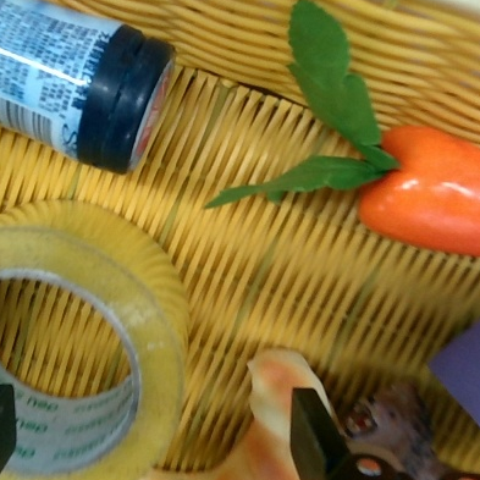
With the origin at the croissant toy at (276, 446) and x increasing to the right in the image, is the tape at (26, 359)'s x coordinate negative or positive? negative
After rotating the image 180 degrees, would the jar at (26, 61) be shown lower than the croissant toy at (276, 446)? yes
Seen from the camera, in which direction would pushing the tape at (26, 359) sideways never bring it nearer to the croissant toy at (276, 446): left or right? left
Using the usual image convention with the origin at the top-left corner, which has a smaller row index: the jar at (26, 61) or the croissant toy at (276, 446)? the jar
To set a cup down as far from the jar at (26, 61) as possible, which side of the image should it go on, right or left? right
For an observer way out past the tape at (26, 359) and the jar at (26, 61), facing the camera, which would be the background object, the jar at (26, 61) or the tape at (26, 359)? the jar
